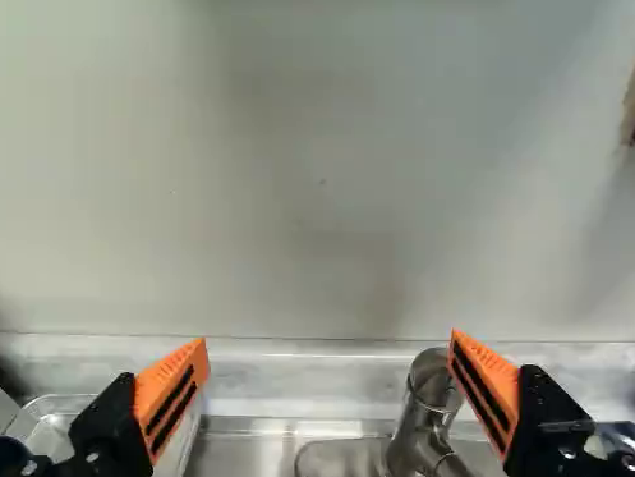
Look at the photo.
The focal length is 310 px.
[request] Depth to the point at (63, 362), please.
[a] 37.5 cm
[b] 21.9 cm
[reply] [a] 37.5 cm
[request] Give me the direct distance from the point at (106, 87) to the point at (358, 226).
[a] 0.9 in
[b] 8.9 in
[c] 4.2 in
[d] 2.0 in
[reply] [b] 8.9 in
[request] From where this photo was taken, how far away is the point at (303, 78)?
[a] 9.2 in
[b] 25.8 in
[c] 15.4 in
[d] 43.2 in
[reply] [a] 9.2 in
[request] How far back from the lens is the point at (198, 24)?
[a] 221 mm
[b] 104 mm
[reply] [a] 221 mm
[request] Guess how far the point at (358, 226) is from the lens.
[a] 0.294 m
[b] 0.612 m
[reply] [a] 0.294 m
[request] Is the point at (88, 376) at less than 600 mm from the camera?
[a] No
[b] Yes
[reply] [b] Yes
